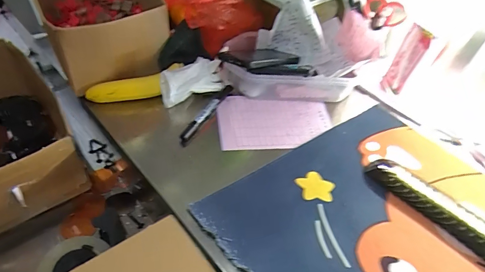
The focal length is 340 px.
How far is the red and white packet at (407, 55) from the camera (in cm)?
64.6
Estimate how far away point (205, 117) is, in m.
0.625
